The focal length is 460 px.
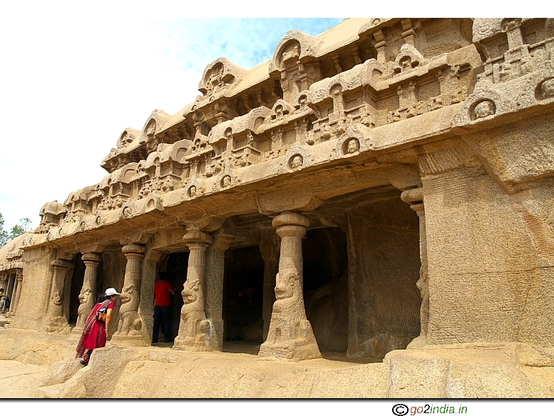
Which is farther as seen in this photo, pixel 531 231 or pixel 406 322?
pixel 406 322

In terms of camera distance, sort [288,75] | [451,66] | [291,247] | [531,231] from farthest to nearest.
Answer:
[288,75], [291,247], [451,66], [531,231]

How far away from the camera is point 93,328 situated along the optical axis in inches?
256

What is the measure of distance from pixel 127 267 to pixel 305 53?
507cm

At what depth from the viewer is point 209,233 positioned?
747cm

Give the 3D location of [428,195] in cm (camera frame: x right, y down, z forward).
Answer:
(151, -12, 462)

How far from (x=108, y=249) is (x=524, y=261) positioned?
8709 mm

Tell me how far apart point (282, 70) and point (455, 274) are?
458 cm

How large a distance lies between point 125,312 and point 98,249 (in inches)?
80.5

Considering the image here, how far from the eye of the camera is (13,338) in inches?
396

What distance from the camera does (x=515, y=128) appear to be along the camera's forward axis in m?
4.05

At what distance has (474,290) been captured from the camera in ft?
13.5

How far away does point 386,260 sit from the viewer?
22.4 feet

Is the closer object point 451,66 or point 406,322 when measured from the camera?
point 451,66

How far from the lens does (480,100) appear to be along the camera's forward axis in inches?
161

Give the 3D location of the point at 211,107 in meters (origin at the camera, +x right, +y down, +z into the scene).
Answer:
(-1.26, -1.93, 8.83)

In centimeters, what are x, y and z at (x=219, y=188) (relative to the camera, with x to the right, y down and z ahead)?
(-79, -27, 632)

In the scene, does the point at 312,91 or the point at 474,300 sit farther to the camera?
the point at 312,91

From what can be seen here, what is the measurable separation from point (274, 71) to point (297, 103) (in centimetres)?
148

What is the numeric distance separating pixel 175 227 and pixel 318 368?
447 centimetres

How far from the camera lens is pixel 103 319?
661cm

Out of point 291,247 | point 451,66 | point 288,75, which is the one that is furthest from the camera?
point 288,75

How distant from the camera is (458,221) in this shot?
435 centimetres
